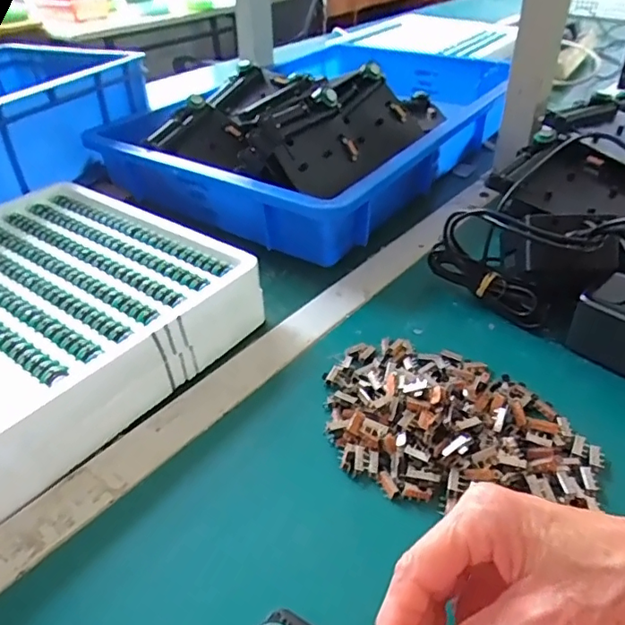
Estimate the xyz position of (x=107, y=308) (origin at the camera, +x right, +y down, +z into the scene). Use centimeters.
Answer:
(-15.3, -0.3, 40.5)

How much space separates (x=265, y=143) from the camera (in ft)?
1.663

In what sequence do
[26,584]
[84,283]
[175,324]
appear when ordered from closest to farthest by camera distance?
[26,584] → [175,324] → [84,283]

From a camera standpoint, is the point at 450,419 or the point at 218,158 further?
the point at 218,158

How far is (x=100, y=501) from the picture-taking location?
12.91 inches

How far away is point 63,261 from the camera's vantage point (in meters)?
0.462

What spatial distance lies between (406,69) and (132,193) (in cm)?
57.2

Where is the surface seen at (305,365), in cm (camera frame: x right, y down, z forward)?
(-0.5, 4.1, 42.0)

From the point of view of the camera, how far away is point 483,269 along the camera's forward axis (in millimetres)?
460

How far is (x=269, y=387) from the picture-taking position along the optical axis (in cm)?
40.1

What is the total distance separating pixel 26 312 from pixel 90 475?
14.0 cm

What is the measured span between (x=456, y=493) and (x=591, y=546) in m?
0.107

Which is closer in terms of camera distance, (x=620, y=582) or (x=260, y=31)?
(x=620, y=582)

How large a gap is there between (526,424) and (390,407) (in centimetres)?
8.8

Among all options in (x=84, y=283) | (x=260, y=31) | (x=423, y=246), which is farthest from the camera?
(x=260, y=31)

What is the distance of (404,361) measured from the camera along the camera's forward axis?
1.338 feet

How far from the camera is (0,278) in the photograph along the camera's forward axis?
444mm

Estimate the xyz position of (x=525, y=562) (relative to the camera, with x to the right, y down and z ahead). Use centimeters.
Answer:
(8.4, 9.9, 21.4)

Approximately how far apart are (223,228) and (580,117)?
0.404m

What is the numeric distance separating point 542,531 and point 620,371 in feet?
0.749

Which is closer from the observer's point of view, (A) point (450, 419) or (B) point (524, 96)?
(A) point (450, 419)

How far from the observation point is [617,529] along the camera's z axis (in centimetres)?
21.6

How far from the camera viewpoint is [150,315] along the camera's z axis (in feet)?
1.304
